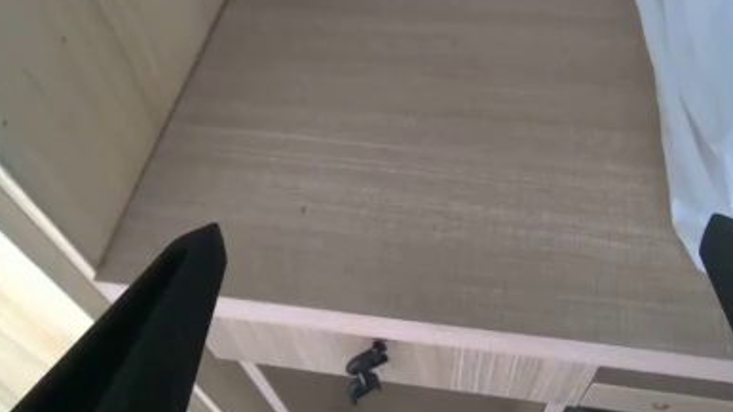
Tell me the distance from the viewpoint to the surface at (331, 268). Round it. 15 inches
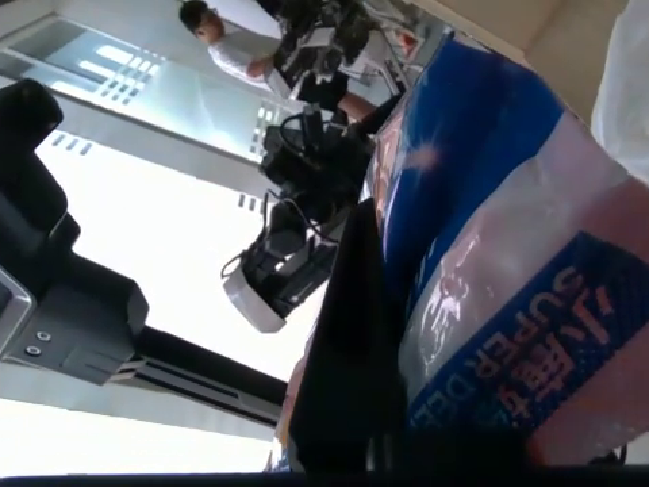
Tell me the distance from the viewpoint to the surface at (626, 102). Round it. 15 inches
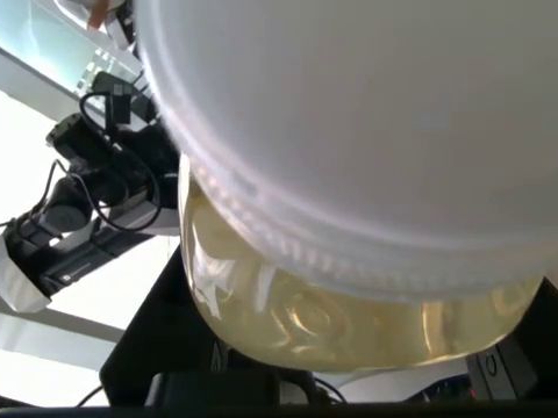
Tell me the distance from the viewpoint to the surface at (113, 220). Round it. 22 inches
